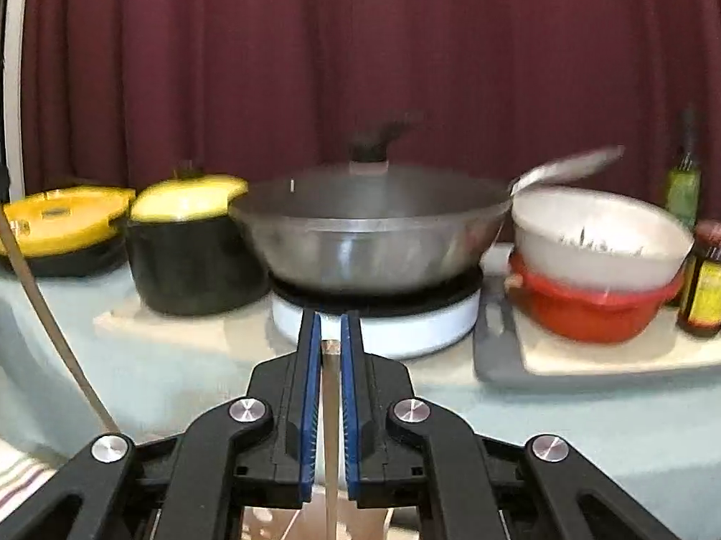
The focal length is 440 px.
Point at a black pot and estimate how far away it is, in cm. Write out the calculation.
Pixel: (189, 255)
Opposite edges: (176, 180), (208, 314)
Apparent size = sqrt((208 - 176)^2 + (314 - 180)^2) = 138 px
Real size ≈ 18.9 cm
Distance = focal length * real size / apparent size = 440 * 18.9 / 138 = 60.3 cm
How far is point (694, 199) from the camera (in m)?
0.411
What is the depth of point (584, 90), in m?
0.699
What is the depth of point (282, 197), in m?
0.453
